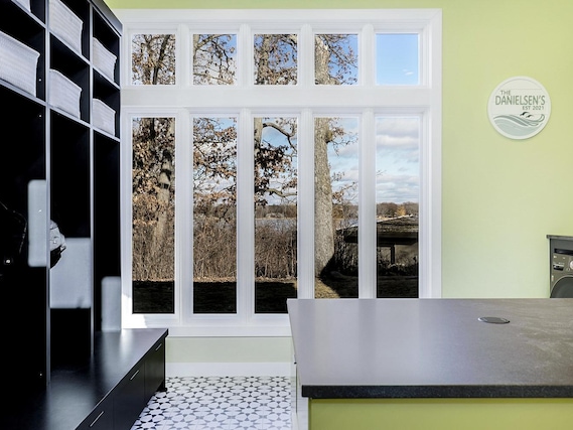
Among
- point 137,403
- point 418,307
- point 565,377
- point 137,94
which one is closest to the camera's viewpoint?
point 565,377

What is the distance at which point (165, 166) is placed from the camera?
11.6 feet

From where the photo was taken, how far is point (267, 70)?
11.6 feet

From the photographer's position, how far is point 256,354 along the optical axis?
350cm

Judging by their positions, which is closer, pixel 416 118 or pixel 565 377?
pixel 565 377

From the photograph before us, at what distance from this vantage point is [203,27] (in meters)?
3.50

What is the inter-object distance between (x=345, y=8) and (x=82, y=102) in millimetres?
2037

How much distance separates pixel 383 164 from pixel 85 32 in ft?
7.35

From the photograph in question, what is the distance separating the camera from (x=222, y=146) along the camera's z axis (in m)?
3.54

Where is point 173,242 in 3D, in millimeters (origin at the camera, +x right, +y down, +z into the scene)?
(-881, 212, 3548)

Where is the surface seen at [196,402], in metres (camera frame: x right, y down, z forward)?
(-0.59, 1.24, 3.01)

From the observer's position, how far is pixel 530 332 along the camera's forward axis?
138 cm

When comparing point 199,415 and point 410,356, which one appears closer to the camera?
point 410,356

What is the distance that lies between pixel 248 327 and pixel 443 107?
2.23m

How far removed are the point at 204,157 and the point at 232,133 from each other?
0.28 m

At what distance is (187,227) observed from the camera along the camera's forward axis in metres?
3.49

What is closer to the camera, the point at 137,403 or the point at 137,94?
the point at 137,403

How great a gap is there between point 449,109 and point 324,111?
93 cm

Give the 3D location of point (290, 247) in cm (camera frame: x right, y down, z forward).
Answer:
(3, 25, 356)

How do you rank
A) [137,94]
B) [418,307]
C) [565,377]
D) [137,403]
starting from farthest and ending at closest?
1. [137,94]
2. [137,403]
3. [418,307]
4. [565,377]

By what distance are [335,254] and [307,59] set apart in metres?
1.51

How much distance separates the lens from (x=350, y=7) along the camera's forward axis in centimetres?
345

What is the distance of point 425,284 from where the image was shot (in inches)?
140
